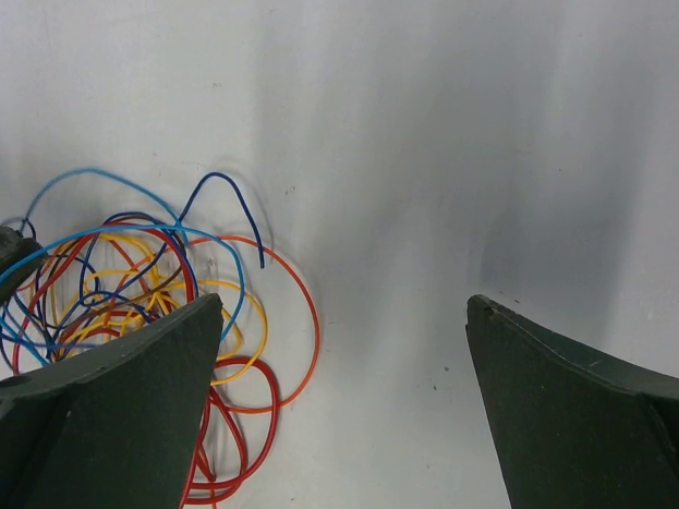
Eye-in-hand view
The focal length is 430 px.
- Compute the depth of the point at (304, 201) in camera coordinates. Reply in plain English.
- Depth: 7.5 inches.
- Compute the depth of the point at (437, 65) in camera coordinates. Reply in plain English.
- Depth: 6.2 inches.
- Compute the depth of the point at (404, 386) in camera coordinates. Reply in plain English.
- Depth: 7.0 inches.
